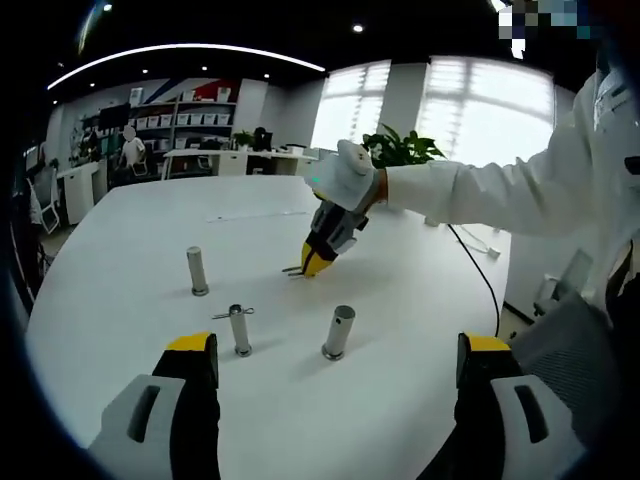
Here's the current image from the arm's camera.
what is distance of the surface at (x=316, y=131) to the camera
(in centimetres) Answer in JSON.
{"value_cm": 398.1}

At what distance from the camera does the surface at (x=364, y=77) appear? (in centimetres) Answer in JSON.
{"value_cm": 281.1}

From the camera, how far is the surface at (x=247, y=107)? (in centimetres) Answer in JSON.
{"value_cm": 416.2}

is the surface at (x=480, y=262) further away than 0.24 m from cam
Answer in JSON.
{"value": true}

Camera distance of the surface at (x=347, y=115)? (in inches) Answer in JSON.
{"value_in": 128.7}

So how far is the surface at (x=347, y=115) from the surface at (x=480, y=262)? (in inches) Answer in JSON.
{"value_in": 141.3}

